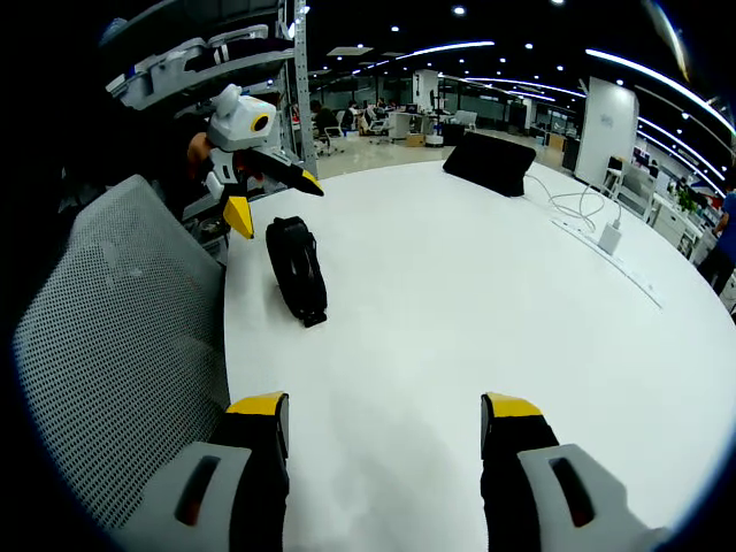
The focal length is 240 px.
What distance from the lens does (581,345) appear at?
0.634 feet

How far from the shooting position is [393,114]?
414.7 cm

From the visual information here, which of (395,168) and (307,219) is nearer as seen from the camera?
(307,219)

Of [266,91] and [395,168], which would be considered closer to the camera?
[395,168]

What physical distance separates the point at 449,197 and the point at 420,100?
5765 millimetres

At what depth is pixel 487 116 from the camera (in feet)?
14.952

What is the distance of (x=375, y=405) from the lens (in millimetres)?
175

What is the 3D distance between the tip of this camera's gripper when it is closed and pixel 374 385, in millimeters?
66

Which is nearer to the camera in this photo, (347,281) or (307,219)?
(347,281)

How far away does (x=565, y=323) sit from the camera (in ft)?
0.714

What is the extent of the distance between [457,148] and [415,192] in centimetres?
24.2

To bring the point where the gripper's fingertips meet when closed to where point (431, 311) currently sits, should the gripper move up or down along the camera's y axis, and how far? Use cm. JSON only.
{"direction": "up", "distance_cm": 3.3}

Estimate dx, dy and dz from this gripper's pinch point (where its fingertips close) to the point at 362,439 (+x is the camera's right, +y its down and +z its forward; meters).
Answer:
(-0.015, 0.054, 0.028)

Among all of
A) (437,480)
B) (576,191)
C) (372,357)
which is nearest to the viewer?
(437,480)

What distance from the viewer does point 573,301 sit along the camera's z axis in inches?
9.49

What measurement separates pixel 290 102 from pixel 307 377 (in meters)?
1.492

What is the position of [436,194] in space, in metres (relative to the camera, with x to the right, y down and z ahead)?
(0.123, -0.185, 0.479)

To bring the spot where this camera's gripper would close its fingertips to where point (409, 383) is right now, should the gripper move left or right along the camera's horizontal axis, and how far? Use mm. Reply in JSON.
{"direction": "right", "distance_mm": 22}

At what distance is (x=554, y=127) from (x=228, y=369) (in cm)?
703.4

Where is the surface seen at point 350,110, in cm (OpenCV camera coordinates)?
(-57.5, -357.9, 415.0)

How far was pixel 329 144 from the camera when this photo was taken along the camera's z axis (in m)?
3.748

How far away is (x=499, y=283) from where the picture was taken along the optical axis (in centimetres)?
27.2

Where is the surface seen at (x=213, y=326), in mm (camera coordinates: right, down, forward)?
(-196, 51, 241)

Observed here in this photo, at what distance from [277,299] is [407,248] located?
0.182 m

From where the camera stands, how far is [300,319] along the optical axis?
0.240 metres

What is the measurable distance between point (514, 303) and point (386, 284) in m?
0.150

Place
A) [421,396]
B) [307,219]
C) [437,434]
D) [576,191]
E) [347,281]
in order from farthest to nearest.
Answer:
[576,191] → [307,219] → [347,281] → [421,396] → [437,434]
